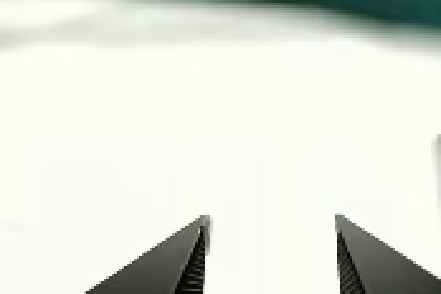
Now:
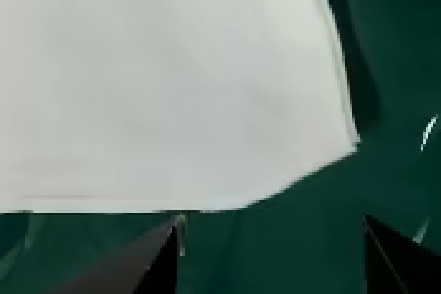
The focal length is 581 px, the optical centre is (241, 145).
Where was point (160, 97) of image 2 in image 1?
out of view
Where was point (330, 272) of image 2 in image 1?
out of view
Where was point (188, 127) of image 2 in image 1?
out of view
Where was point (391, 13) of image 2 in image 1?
out of view
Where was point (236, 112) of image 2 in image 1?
out of view
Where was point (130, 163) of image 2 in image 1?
out of view
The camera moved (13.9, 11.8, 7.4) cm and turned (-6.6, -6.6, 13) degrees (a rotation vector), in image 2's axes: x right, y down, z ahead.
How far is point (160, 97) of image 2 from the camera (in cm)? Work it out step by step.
Match in image 1: out of view, so can't triangulate
Estimated depth ~ 27.2 cm
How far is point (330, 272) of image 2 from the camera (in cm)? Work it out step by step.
Match in image 1: out of view, so can't triangulate
Estimated depth ~ 29.5 cm
